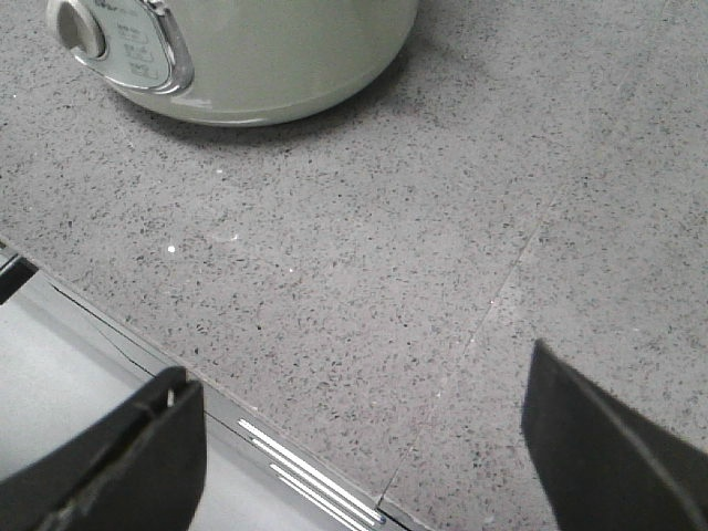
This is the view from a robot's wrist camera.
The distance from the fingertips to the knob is two hundred eighty-five millimetres.
